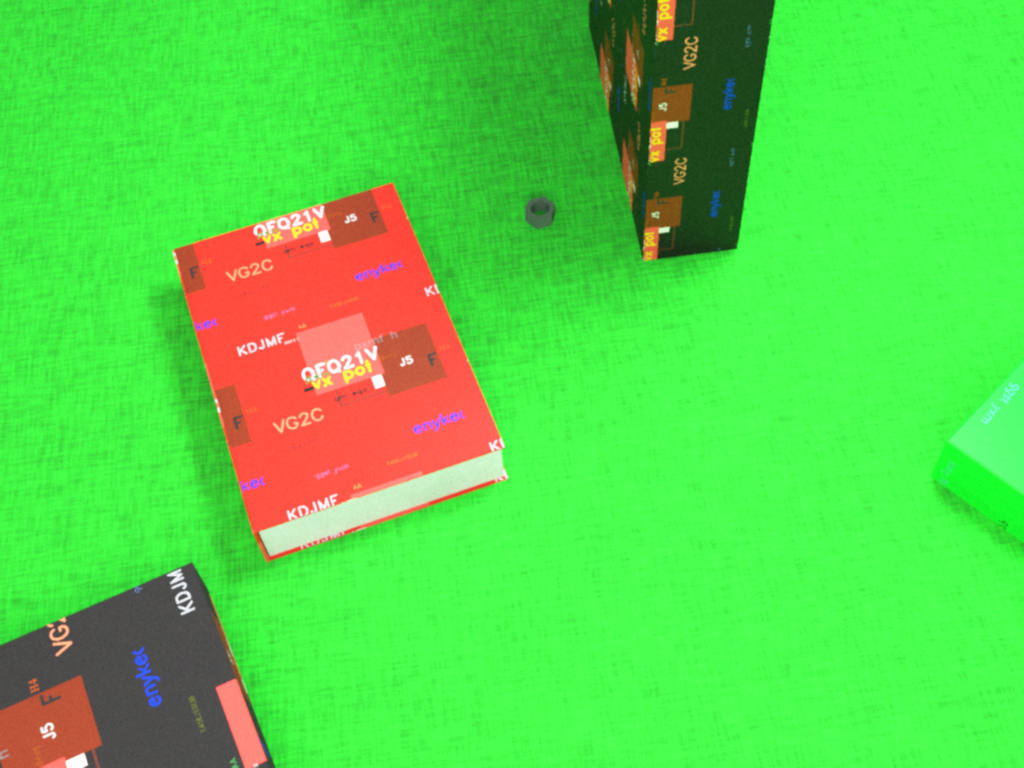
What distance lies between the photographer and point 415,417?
65.6 centimetres

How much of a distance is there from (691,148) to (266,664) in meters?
0.333

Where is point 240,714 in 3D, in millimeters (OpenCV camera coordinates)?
(-119, 145, 575)

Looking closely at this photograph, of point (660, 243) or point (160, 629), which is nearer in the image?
point (160, 629)

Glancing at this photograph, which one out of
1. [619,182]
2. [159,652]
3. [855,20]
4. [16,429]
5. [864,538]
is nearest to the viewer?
[159,652]

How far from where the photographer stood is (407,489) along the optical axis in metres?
0.647

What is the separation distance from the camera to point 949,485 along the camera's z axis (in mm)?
652

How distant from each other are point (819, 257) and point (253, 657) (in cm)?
37.8

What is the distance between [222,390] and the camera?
67.0 cm

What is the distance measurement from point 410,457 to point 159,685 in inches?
6.20

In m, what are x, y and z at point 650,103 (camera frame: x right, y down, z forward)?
(0.068, -0.139, 0.645)

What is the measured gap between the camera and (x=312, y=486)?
25.07 inches

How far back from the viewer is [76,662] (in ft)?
1.941

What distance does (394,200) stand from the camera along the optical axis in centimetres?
73.5

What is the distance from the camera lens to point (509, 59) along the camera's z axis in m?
0.839

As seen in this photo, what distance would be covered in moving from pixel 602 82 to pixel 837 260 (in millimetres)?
192

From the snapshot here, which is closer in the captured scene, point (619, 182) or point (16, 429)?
point (16, 429)
